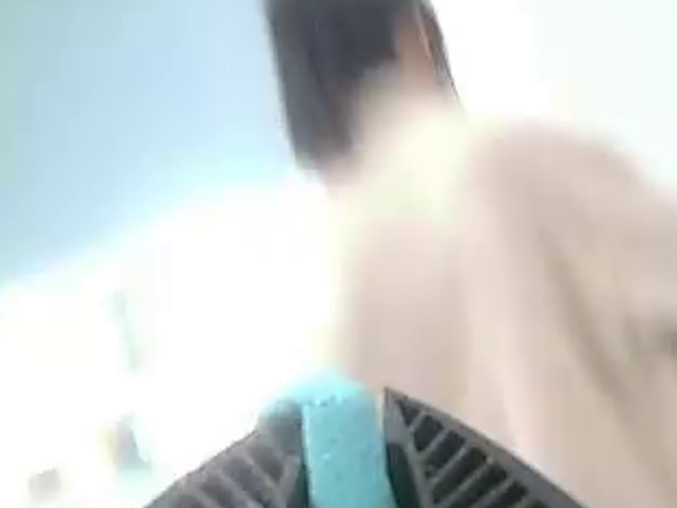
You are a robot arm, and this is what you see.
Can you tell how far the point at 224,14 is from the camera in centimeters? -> 228 centimetres
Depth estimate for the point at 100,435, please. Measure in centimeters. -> 256 centimetres
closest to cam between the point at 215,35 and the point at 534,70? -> The point at 534,70
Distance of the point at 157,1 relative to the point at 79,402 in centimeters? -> 102 centimetres
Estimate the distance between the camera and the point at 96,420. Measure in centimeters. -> 256 centimetres
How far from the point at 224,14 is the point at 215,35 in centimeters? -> 5 centimetres
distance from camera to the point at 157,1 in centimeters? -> 236 centimetres
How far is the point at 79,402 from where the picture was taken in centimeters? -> 258 centimetres
